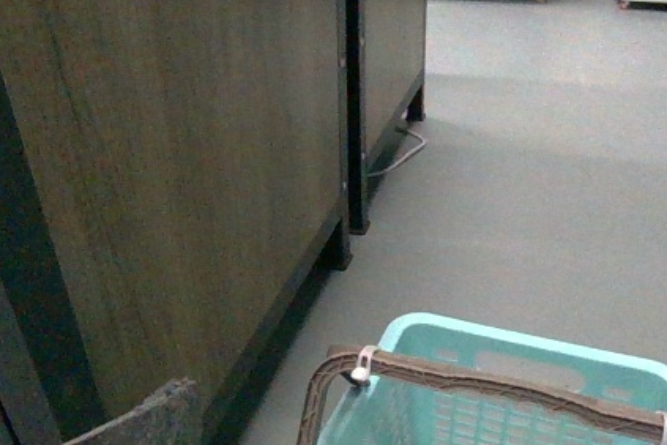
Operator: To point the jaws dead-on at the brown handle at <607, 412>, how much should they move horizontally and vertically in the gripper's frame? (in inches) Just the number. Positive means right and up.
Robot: (4.8, -7.8)
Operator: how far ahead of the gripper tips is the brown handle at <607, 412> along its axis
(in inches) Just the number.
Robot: 7.9
